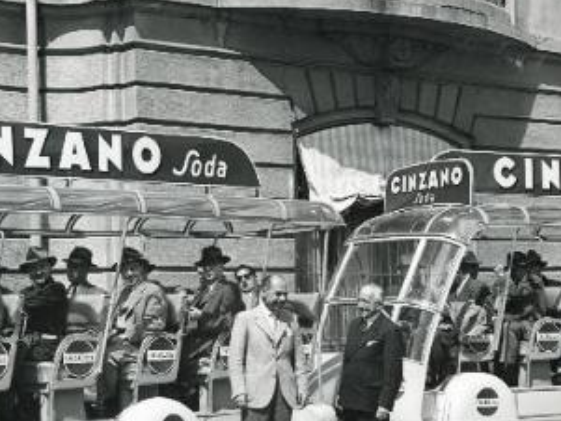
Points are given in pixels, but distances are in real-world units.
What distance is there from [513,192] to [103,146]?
5.40 m

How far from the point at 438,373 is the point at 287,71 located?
20.1 ft

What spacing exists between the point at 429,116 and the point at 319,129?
2176 mm

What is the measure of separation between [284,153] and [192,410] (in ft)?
22.9

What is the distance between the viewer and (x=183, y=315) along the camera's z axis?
511 inches

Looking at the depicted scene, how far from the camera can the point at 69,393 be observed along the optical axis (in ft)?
38.6

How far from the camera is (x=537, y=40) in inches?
886

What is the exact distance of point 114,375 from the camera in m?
12.3

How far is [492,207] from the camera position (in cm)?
1446

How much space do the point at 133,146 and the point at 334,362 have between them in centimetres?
382

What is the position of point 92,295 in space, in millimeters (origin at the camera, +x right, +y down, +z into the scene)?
(-1736, 781, 12768)

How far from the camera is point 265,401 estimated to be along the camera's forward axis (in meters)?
11.4

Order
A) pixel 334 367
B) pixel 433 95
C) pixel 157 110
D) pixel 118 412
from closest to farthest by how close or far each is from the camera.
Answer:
pixel 118 412
pixel 334 367
pixel 157 110
pixel 433 95

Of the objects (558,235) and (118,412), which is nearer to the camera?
(118,412)

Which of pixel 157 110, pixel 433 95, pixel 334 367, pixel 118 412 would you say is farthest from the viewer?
pixel 433 95

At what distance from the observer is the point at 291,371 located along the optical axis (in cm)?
1157

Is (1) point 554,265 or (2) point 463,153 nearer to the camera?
(2) point 463,153

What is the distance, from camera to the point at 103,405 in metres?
12.3

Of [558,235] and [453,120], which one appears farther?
[453,120]

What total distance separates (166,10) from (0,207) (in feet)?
24.0

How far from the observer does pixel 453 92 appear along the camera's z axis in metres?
21.4

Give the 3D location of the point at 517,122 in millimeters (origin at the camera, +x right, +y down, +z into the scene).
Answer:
(3767, -1407, 22450)

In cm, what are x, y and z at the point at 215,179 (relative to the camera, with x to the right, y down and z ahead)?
(-62, -29, 1315)
